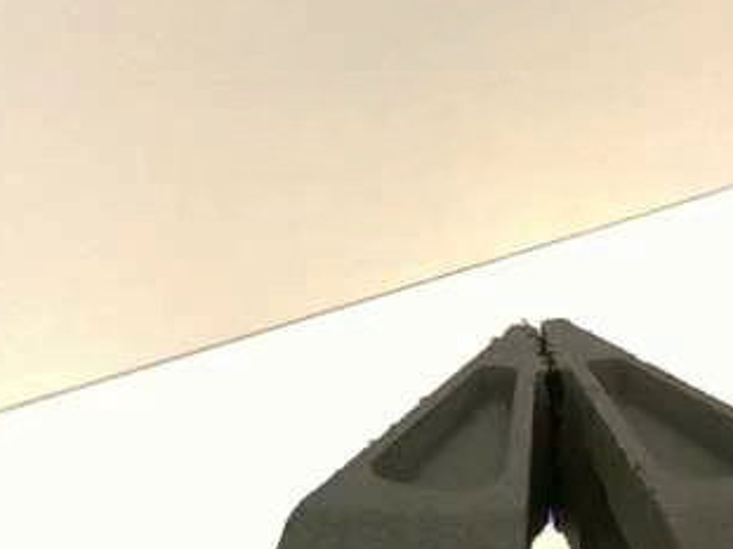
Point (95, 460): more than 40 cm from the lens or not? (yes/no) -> Yes.
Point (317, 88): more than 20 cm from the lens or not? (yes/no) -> Yes.
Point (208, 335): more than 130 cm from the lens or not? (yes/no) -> No.
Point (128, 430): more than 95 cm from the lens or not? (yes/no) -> No.
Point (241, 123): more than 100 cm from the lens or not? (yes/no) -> No.
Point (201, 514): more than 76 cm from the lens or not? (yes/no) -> No.
